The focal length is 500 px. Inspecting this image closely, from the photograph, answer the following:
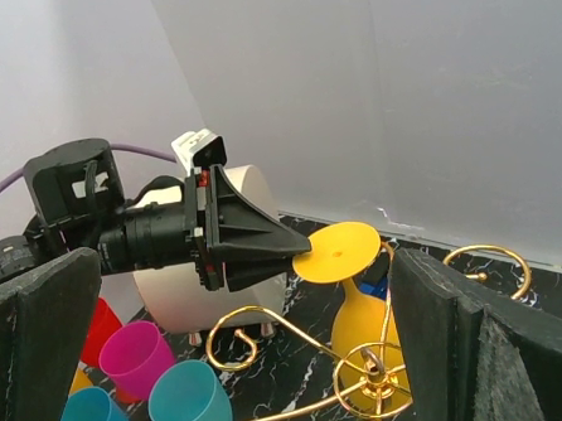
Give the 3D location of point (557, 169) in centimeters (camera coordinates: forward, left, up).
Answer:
(66.5, -37.0, 5.5)

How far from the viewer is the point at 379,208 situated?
2.972ft

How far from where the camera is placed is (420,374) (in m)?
0.12

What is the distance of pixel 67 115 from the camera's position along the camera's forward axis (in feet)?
2.61

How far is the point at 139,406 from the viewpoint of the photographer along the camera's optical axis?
75.8 centimetres

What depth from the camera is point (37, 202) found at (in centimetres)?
37.6

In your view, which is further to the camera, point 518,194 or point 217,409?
point 518,194

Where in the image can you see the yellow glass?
[362,329]

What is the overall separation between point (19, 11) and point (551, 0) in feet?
2.31

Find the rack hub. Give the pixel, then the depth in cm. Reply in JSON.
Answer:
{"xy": [374, 378], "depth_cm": 31.3}

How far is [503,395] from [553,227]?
73.3cm

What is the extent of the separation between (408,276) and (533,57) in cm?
57.1

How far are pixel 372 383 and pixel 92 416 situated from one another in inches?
16.75

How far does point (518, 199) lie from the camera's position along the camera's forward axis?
2.386ft

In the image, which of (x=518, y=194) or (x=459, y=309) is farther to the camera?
(x=518, y=194)

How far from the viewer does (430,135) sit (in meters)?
0.75

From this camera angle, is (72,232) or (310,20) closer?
(72,232)

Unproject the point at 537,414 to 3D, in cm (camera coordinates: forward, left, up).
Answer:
(7.3, -3.7, -3.0)

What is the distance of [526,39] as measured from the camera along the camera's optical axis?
23.09 inches
